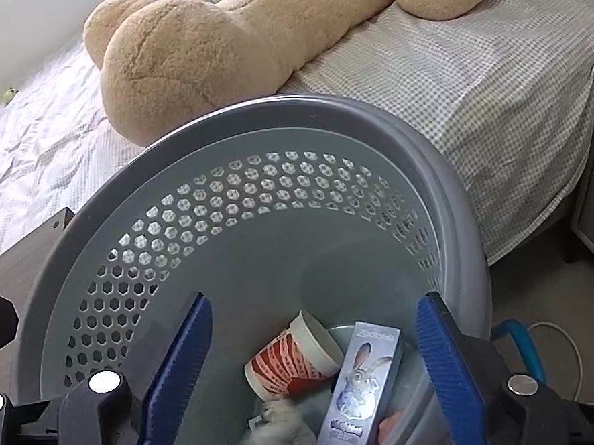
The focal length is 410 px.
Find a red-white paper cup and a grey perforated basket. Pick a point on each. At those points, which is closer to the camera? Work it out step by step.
Red-white paper cup: at (302, 356), depth: about 35.0 cm
Grey perforated basket: at (283, 205), depth: about 30.7 cm
Compare the depths: 30.7 < 35.0
Answer: grey perforated basket
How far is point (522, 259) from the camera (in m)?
0.770
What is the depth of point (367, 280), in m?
0.330
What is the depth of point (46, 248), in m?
0.290
